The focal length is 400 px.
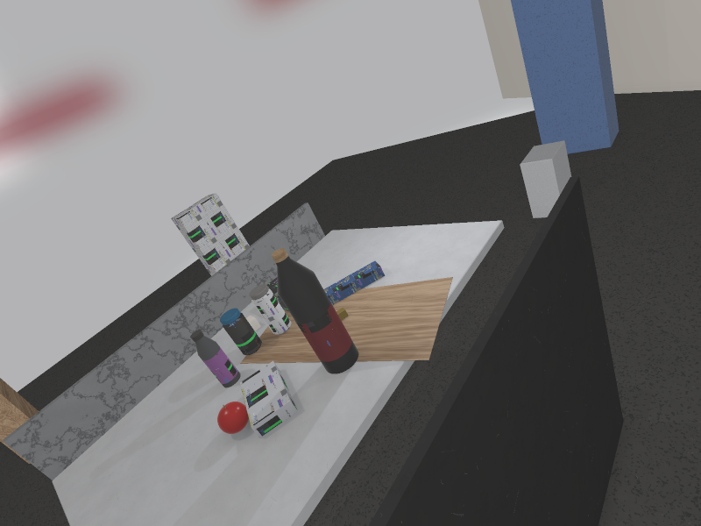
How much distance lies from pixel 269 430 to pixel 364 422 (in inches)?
8.60

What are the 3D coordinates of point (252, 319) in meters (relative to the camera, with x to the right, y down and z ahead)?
(-0.303, 0.175, 1.228)

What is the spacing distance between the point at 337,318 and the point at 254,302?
32.7 cm

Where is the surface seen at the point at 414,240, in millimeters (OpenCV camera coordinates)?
(210, -73, 1292)

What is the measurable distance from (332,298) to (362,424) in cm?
45.6

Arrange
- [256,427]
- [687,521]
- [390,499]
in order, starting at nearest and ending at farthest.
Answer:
[390,499] < [256,427] < [687,521]

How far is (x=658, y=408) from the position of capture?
1.364 metres

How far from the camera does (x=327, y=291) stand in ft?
3.848

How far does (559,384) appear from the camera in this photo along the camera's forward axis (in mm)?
901

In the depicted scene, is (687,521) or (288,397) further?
(687,521)

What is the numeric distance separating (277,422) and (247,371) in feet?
0.855

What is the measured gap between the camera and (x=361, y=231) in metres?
1.552

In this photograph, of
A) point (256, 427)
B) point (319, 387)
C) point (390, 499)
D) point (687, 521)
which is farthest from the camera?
point (687, 521)

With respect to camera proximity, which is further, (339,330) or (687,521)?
(687,521)

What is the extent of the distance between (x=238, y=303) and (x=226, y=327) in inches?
15.98

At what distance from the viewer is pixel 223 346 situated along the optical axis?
124.3 cm

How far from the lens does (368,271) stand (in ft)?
3.836

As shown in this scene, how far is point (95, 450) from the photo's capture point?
1064mm

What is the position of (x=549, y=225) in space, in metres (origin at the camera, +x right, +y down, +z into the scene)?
(0.427, -0.080, 0.850)

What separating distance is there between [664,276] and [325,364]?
1.770 metres

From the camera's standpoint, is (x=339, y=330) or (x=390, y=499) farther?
(x=339, y=330)

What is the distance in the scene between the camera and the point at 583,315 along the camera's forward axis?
1.019 m

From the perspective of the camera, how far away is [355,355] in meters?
0.912
